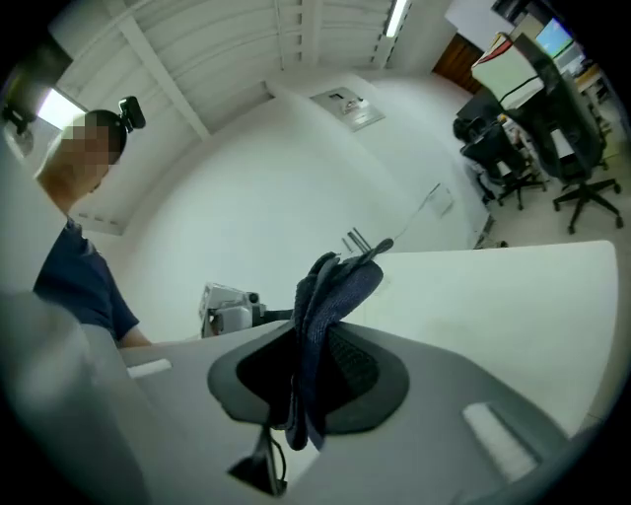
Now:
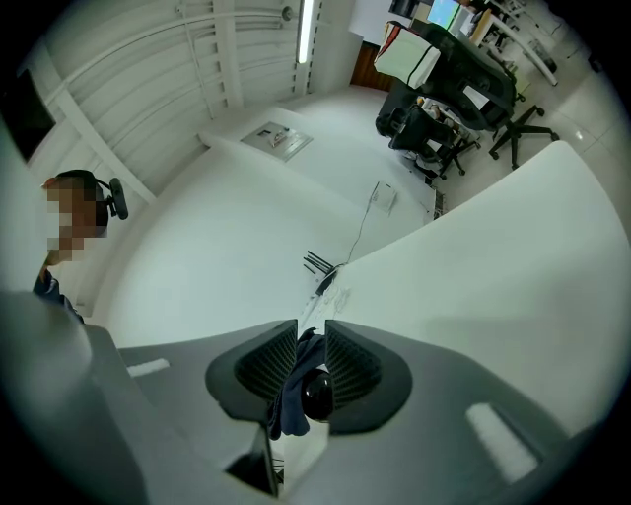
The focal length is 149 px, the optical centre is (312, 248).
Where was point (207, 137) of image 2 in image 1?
[274, 87]
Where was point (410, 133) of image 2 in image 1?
[485, 147]
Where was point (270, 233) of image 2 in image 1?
[319, 199]
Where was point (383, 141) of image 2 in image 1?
[455, 144]
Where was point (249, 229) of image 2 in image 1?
[300, 189]
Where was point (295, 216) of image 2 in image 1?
[347, 190]
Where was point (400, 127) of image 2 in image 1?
[477, 138]
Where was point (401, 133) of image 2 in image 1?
[476, 144]
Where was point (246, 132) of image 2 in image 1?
[317, 91]
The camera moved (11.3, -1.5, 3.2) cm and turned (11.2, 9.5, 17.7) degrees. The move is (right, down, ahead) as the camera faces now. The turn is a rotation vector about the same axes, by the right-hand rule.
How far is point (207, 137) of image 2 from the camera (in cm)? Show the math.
In image 1: (274, 87)
Lens distortion: too large to triangulate
Estimated depth ≈ 127.0 cm
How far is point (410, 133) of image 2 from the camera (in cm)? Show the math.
In image 1: (485, 147)
Lens distortion: too large to triangulate
Estimated depth ≈ 102.8 cm
